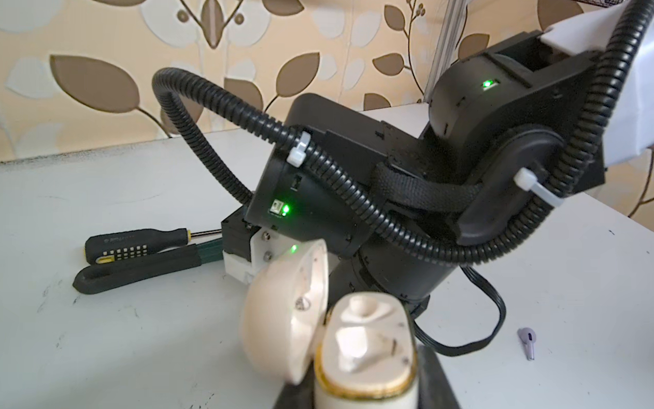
> Where along the depth axis is pixel x=62, y=8, counting from the camera? Use a full sentence.
From the look of it, pixel x=62, y=8 is 46.9 centimeters from the camera.
> Estimate the distance between the camera and the case @ x=365, y=360. Use a full sentence.
The distance between the lens and the case @ x=365, y=360 is 7.0 centimeters.
> Of the two, pixel x=209, y=288 and pixel x=523, y=185, which one is farther back? Use a full sentence.
Depth comparison of pixel x=209, y=288 and pixel x=523, y=185: the farther is pixel x=209, y=288.
> Does pixel x=287, y=27 appear closer to the camera than pixel x=135, y=1 in this picture? True or false?
False
> 45 centimeters: is pixel x=358, y=32 farther than that from the camera? True or false?
True
> I need to know if pixel x=238, y=408 is closer than 20 centimeters to the camera. True or false?
False
